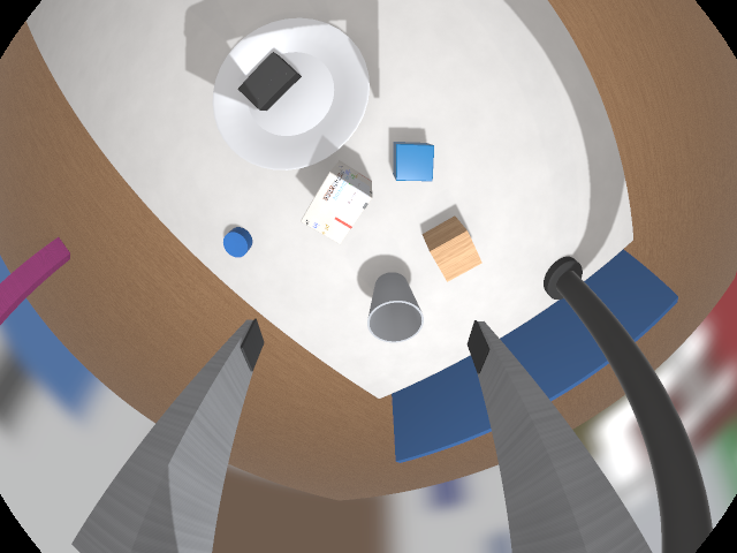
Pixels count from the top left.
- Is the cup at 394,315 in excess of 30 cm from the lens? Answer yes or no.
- yes
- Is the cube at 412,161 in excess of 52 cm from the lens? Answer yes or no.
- no
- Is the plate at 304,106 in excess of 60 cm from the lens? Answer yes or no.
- no
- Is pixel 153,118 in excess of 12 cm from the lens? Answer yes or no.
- yes
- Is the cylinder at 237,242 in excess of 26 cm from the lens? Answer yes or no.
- yes
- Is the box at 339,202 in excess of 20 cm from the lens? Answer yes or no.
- yes
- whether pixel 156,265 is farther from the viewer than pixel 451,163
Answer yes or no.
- yes
